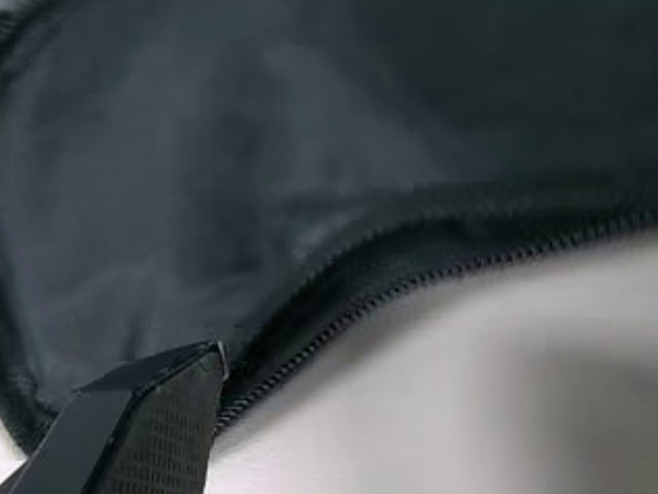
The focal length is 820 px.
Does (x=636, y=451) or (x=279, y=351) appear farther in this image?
(x=279, y=351)

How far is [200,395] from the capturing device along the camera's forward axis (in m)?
0.10

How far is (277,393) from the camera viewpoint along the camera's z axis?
0.487 feet

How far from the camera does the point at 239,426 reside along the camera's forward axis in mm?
150

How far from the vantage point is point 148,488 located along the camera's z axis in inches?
3.08

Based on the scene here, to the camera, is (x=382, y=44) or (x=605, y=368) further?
(x=382, y=44)

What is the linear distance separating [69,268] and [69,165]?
0.03 m

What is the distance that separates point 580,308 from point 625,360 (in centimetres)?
1.1

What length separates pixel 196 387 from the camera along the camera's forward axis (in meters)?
0.10

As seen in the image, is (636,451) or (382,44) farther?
(382,44)

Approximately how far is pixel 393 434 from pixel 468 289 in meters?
0.03

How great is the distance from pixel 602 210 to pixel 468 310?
0.03 m

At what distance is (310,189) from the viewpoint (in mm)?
156

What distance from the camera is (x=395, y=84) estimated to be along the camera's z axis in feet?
0.49

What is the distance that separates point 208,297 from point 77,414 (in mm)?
84

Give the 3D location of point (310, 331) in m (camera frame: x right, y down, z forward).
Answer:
(-0.003, 0.015, 0.146)

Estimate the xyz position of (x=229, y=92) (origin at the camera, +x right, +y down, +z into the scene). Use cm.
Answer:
(-2.1, -3.3, 18.2)

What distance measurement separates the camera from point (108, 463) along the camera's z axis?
71 mm

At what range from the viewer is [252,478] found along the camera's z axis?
144 mm

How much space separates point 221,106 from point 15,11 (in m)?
0.10

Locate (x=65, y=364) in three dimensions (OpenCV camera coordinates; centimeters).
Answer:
(-5.7, 2.6, 18.1)
